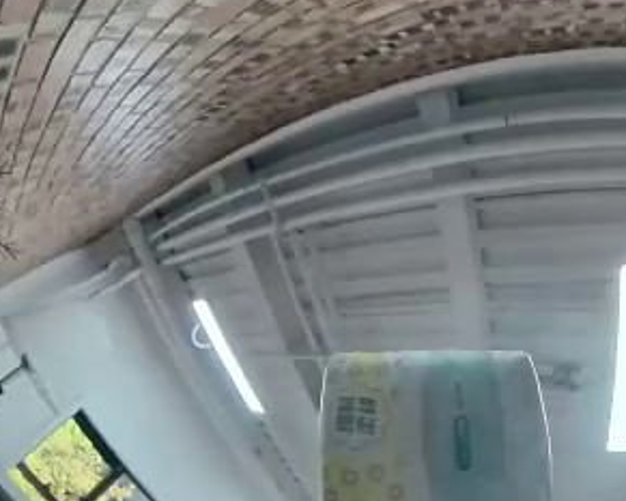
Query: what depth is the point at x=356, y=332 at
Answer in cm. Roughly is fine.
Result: Roughly 241 cm
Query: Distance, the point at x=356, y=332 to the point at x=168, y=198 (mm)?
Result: Roughly 1776 mm
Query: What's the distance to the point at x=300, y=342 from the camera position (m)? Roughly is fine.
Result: Roughly 2.71 m
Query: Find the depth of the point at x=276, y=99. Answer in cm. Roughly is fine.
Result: Roughly 120 cm
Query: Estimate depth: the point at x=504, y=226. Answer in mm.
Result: Roughly 1592 mm
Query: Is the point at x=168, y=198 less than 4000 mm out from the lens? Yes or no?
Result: Yes
